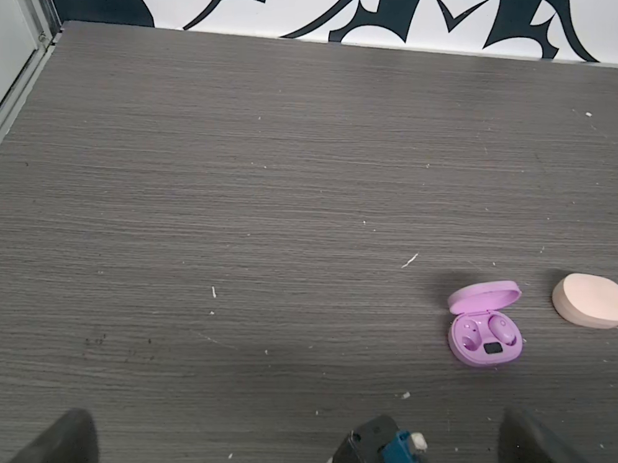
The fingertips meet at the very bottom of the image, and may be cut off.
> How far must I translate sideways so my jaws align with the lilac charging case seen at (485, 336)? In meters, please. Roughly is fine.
It comes to 0.17 meters right.
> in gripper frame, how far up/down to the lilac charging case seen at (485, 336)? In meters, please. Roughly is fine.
The gripper should go 0.17 meters down.
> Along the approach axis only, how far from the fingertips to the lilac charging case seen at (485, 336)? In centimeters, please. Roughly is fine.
20 centimeters from the fingertips.
